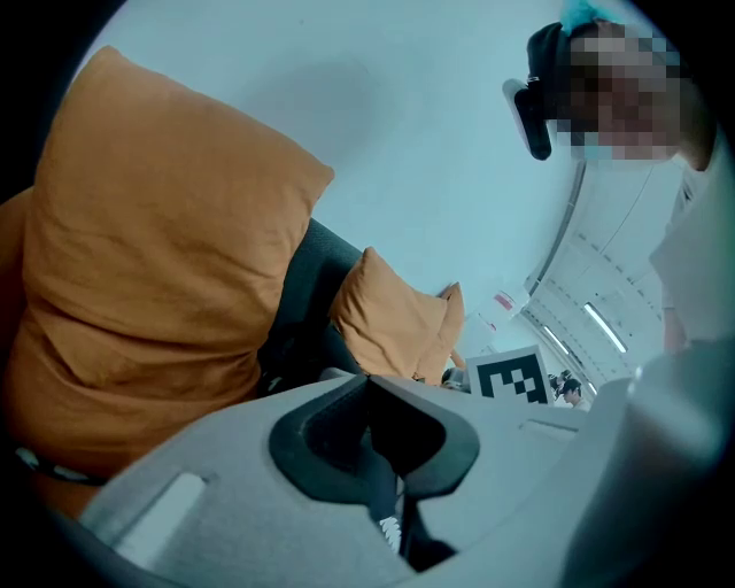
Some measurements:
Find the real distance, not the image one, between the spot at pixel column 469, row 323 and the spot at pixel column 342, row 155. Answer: Roughly 65 inches
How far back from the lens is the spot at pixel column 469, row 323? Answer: Roughly 57 inches
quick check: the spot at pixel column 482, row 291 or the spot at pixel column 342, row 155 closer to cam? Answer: The spot at pixel column 342, row 155
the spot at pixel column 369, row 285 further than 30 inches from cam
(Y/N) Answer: N
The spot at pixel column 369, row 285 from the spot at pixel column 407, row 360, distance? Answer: Roughly 12 inches
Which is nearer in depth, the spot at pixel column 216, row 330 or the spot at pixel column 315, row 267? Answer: The spot at pixel column 216, row 330
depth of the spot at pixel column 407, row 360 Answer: Roughly 19 inches
